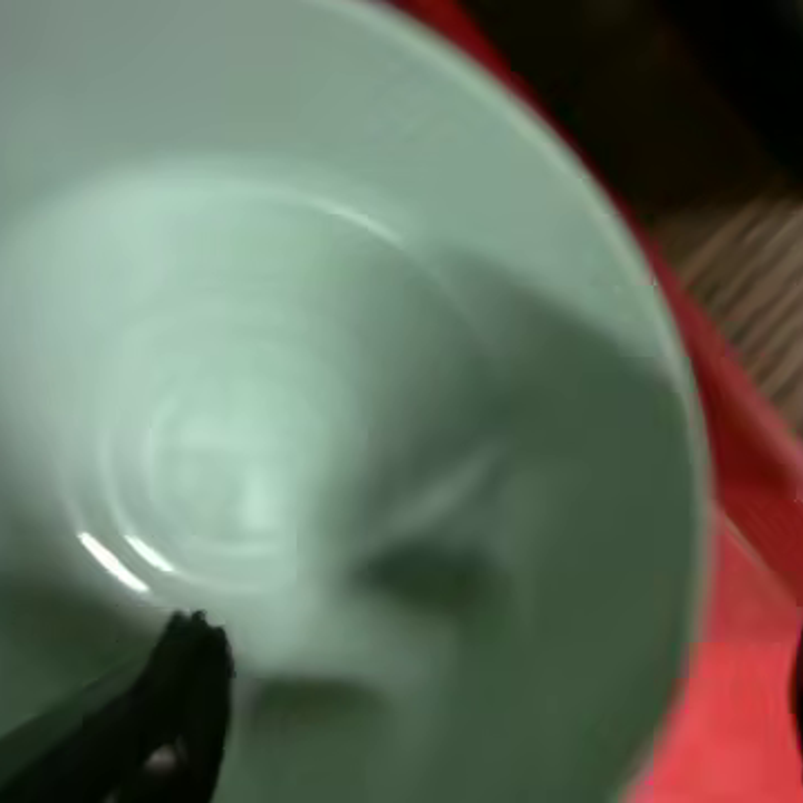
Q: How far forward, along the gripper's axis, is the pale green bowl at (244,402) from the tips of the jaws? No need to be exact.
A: 4 cm
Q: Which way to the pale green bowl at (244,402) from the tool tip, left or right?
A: left
